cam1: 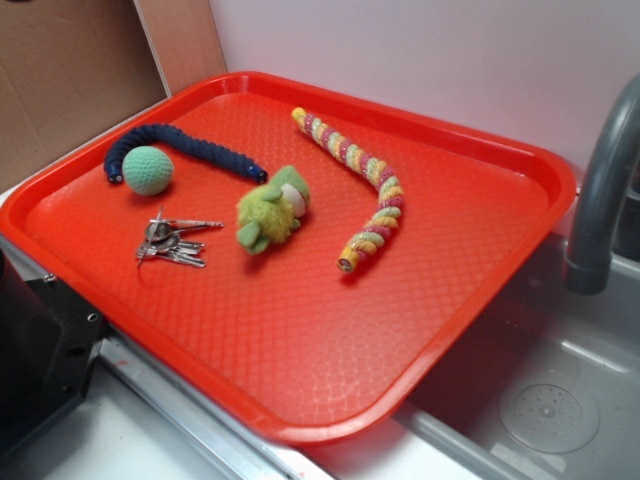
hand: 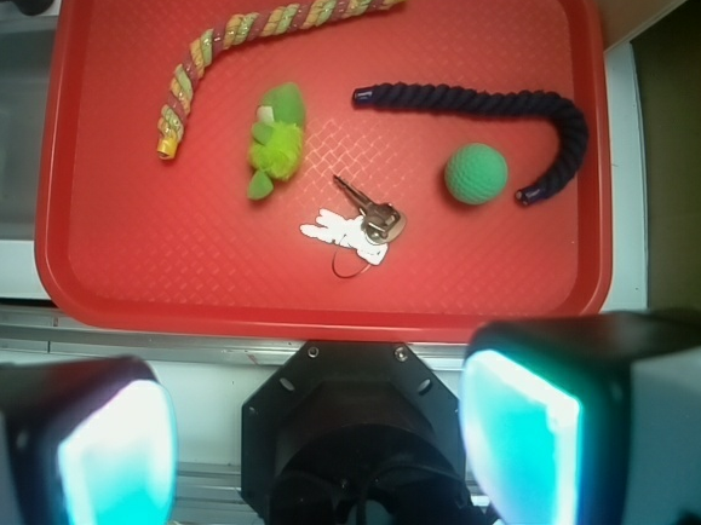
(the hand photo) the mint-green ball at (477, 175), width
Roughly 4 cm
